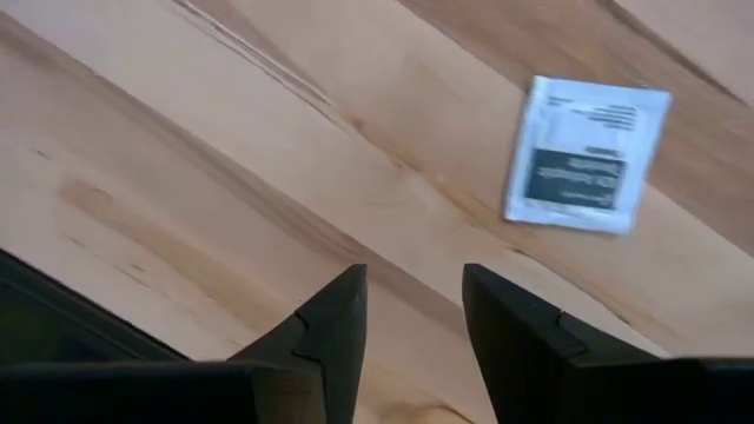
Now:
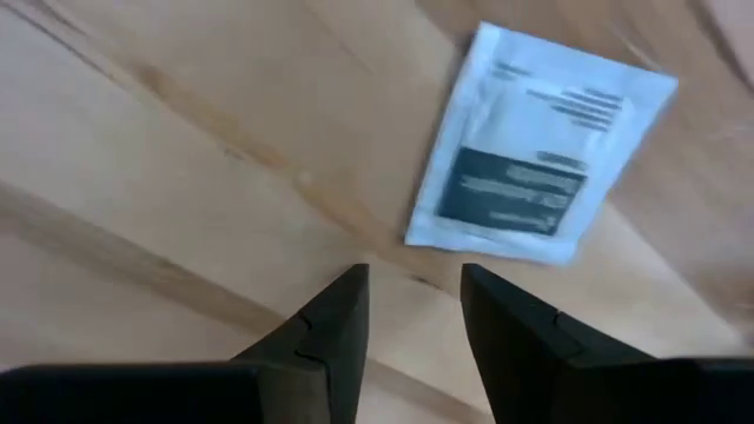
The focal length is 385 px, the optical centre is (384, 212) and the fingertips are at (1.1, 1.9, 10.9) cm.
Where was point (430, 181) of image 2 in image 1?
[517, 173]
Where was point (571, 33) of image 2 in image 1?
[591, 75]
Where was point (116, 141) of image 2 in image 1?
[331, 162]
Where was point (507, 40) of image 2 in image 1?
[552, 84]
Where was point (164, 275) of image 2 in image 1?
[347, 246]
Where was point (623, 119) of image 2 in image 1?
[640, 121]
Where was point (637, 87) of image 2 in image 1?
[644, 100]
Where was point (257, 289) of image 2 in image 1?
[404, 259]
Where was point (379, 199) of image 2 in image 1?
[485, 189]
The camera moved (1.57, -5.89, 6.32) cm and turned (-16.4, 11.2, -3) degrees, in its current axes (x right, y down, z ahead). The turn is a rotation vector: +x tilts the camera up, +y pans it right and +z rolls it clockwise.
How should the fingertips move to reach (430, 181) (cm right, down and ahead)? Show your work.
Match in image 1: (517, 173)
Lens distortion: small
With the camera's turn undone = (517, 173) rotated by (16.4, -11.2, 3) degrees = (448, 65)
Parallax in y = 65 - 181 = -116 px
Pixels from centre = 65 - 212 = -147 px
Depth = (focal length × move down - pixels from centre × move ahead) / parallax = (385 × (-5.89) - (-147) × 6.32) / (-116) = (-2267.65 - (-929.04)) / (-116) = -1338.61 / (-116) = 11.5 cm
Right of the camera = (x - centre x) × depth / focal length = (430 - 384) × 11.5 / 385 = 1.4 cm
Down from the camera = (y - centre y) × depth / focal length = (181 - 212) × 11.5 / 385 = -0.9 cm
From the fingertips = (right, down, depth) - fingertips = (1.4, -0.9, 11.5) - (1.1, 1.9, 10.9) = (0.3, -2.8, 0.6) cm
Between the fingers? no
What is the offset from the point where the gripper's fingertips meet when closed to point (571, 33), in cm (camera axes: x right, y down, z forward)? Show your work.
Match in image 1: (591, 75)
Lens distortion: small
With the camera's turn undone = (591, 75) rotated by (16.4, -11.2, 3) degrees = (534, -37)
Parallax in y = -37 - 33 = -70 px
Pixels from centre = -37 - 212 = -249 px
Depth = (focal length × move down - pixels from centre × move ahead) / parallax = (385 × (-5.89) - (-249) × 6.32) / (-70) = (-2267.65 - (-1573.68)) / (-70) = -693.97 / (-70) = 9.9 cm
Right of the camera = (x - centre x) × depth / focal length = (571 - 384) × 9.9 / 385 = 4.8 cm
Down from the camera = (y - centre y) × depth / focal length = (33 - 212) × 9.9 / 385 = -4.6 cm
From the fingertips = (right, down, depth) - fingertips = (4.8, -4.6, 9.9) - (1.1, 1.9, 10.9) = (3.7, -6.5, -1.0) cm
Between the fingers? no
